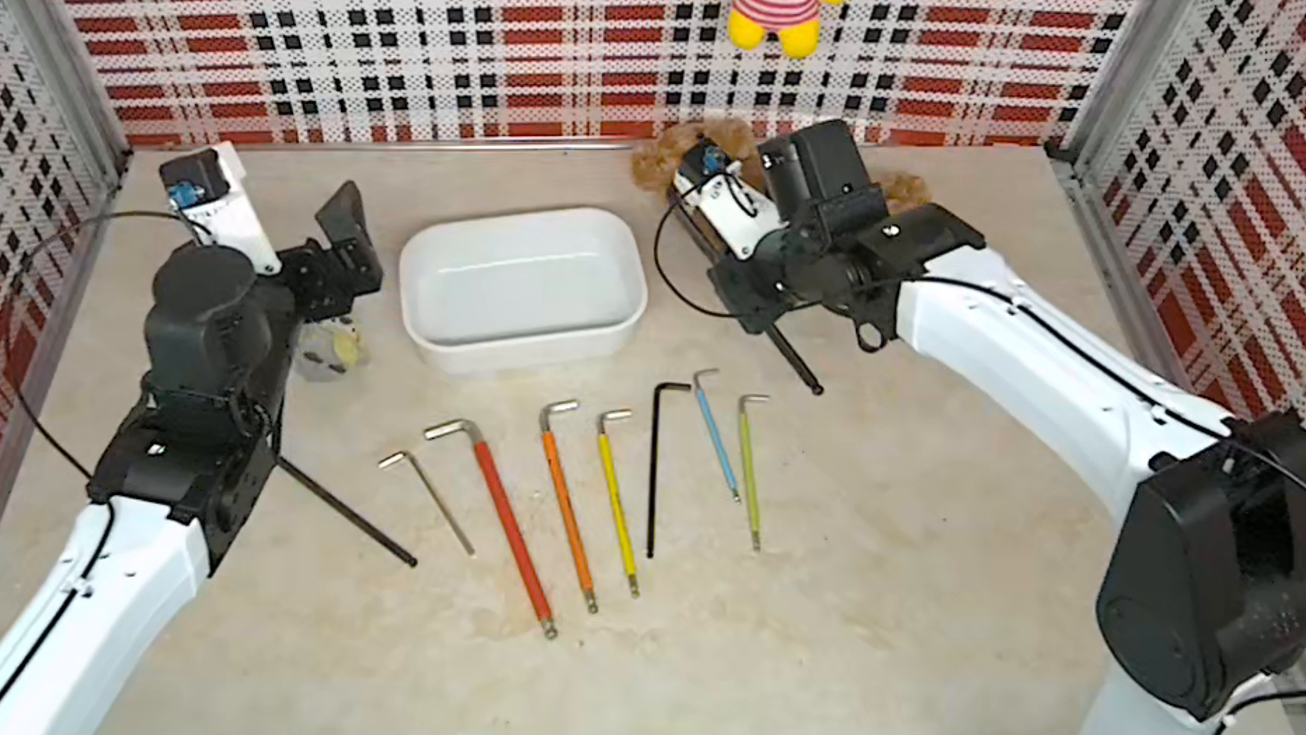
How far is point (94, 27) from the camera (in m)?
1.15
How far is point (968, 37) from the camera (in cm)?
117.2
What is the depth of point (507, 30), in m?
1.17
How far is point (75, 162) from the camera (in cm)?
122.5
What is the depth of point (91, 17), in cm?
114.0
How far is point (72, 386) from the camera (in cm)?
104.7
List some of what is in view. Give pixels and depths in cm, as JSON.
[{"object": "yellow handled hex key", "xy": [615, 488], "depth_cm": 95.5}, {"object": "red handled hex key", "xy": [493, 481], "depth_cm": 95.7}, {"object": "orange handled hex key", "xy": [567, 505], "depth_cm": 94.3}, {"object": "long black hex key", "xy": [282, 460], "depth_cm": 97.7}, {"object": "small silver hex key", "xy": [400, 455], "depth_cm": 97.7}]
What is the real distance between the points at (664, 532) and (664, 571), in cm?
3.5
